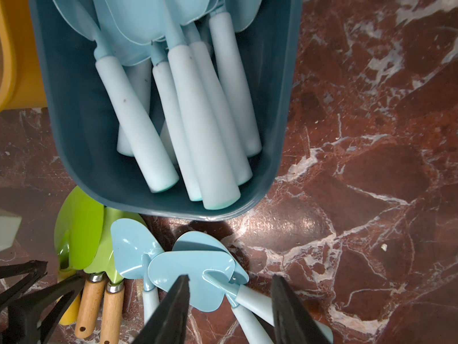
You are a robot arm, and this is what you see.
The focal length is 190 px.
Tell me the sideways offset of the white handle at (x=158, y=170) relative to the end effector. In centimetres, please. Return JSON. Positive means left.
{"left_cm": 6.0}
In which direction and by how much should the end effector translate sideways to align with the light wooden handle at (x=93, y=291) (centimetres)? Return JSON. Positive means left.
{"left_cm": 17.4}
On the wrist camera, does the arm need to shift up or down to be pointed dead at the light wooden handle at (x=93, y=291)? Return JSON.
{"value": "down"}
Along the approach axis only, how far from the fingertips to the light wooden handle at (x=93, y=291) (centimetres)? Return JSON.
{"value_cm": 9.0}
